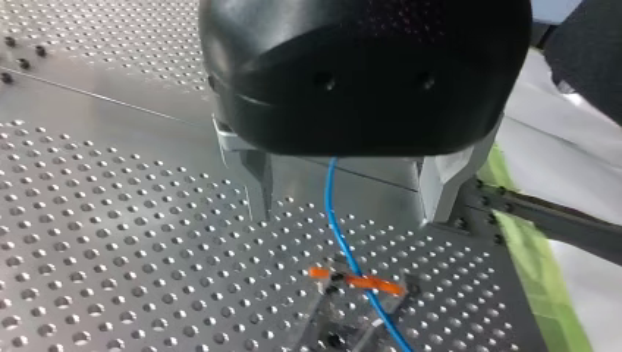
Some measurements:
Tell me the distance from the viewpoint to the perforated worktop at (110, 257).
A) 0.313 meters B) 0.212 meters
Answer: A)
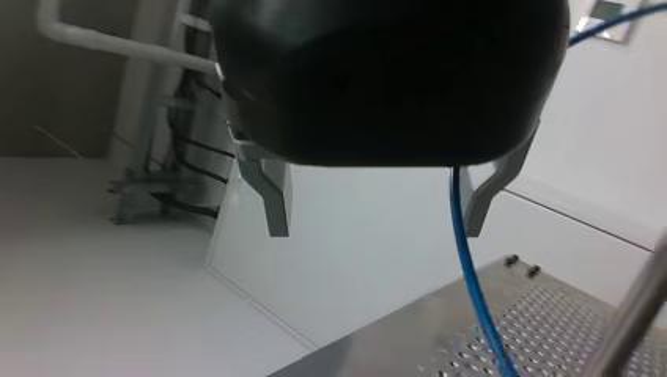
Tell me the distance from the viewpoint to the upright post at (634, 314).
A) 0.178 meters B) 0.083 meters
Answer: A)
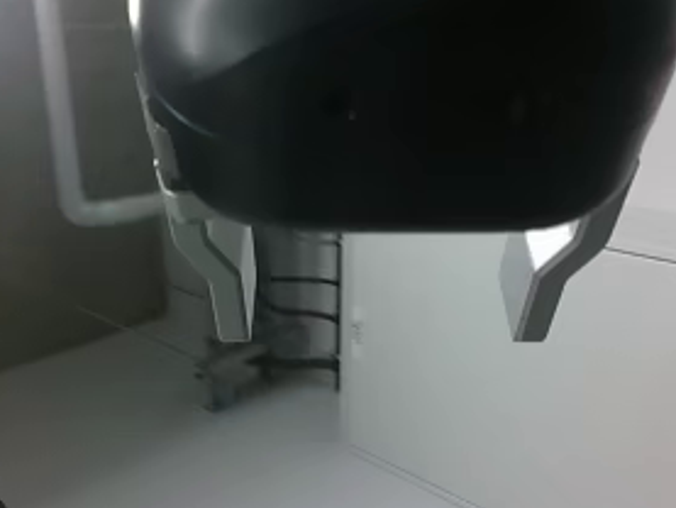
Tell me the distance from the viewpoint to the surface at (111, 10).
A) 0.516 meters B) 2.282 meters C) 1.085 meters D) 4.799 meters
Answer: B)
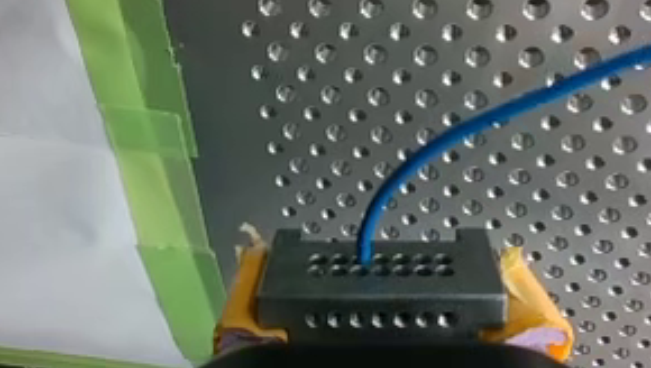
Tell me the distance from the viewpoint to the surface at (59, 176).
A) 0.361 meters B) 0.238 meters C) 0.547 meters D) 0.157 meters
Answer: A)
